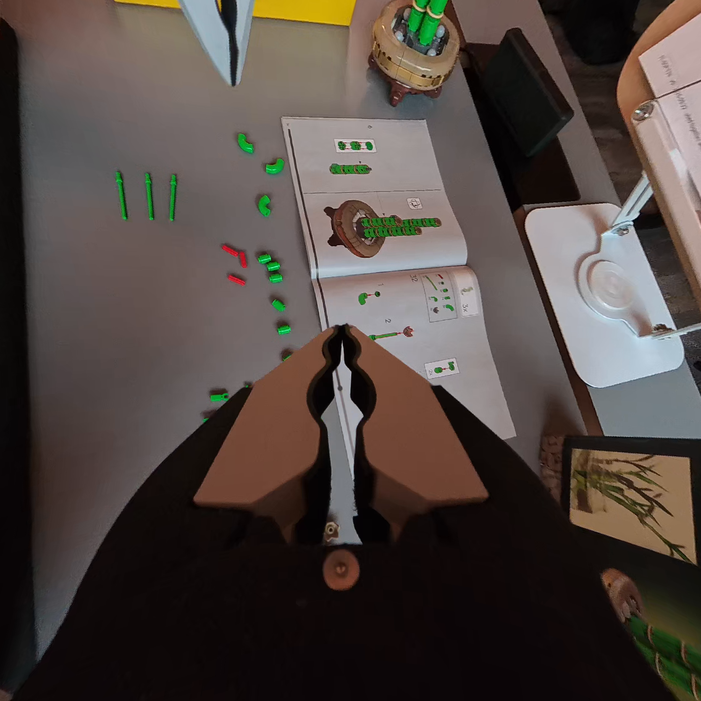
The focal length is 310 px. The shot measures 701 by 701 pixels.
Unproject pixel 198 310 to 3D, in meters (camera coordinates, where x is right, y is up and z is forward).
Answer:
(-0.139, 0.035, 0.279)

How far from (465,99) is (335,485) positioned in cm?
49.8

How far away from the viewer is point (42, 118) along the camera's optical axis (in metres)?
0.29

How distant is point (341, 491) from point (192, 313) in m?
0.21

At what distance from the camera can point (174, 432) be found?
25.2cm

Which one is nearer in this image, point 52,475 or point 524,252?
point 52,475

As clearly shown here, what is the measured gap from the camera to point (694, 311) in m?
1.44

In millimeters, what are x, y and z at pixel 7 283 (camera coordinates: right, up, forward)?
(-272, 52, 241)

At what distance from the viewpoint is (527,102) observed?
38.0 centimetres

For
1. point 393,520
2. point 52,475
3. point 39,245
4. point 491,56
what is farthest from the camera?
point 491,56

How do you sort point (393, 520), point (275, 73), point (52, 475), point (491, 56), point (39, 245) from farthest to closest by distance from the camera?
1. point (491, 56)
2. point (275, 73)
3. point (39, 245)
4. point (52, 475)
5. point (393, 520)

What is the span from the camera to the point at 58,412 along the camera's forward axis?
23.8 cm

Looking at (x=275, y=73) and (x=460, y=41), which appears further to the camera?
(x=460, y=41)

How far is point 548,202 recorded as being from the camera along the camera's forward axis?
0.40m

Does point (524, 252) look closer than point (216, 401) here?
No

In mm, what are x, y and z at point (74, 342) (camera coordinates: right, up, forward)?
(-229, 6, 252)

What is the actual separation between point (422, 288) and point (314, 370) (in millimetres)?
248

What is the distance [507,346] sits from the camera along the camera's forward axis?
0.34 m

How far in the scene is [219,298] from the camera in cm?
28.6

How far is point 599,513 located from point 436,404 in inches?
10.34

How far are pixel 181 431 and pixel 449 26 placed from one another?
51.5 centimetres

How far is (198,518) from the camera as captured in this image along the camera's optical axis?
0.06 m

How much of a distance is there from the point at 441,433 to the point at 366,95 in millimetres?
445
